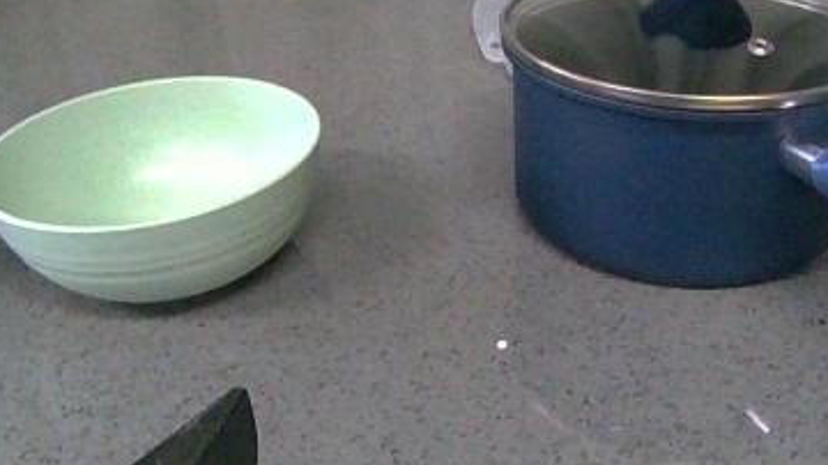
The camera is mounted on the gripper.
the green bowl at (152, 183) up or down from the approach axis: down
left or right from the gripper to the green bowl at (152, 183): left
